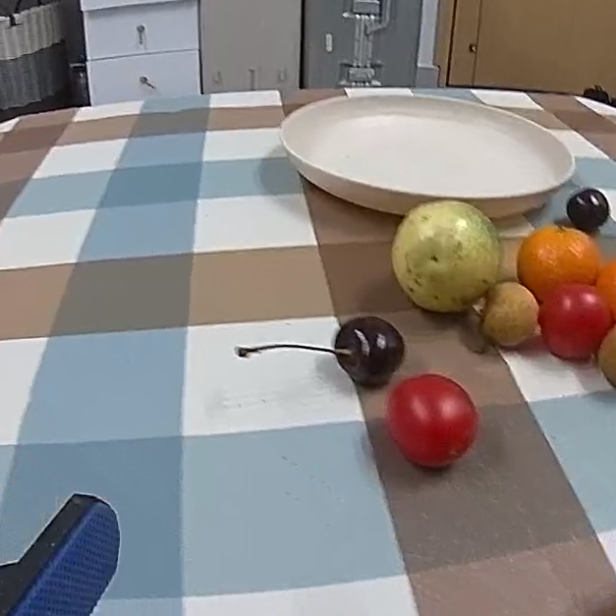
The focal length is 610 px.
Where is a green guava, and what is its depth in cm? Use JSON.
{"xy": [445, 256], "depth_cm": 24.7}
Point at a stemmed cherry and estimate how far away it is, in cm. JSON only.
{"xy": [368, 350], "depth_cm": 22.6}
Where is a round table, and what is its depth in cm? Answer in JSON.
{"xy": [150, 301], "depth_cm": 27.5}
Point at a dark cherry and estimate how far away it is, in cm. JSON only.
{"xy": [588, 209], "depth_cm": 34.6}
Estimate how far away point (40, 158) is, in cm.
41.9
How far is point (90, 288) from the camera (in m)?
0.28
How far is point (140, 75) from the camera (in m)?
1.62
